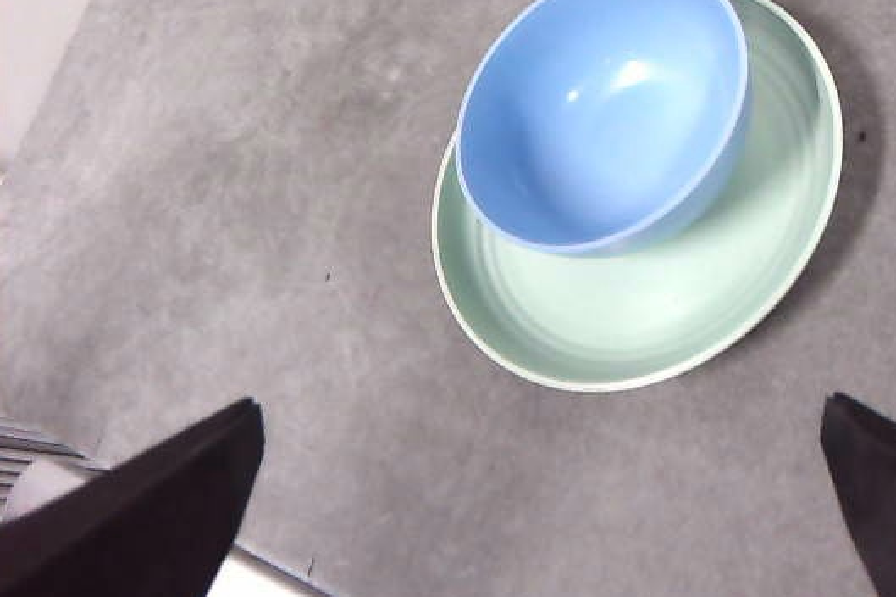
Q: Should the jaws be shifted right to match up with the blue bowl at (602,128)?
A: yes
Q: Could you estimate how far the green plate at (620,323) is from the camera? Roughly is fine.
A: about 34cm
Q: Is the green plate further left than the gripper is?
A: no
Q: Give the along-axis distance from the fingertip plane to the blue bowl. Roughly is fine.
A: about 27cm
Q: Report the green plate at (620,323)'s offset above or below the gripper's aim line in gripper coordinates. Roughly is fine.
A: 8cm down
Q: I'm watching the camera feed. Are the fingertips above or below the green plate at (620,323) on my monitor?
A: below
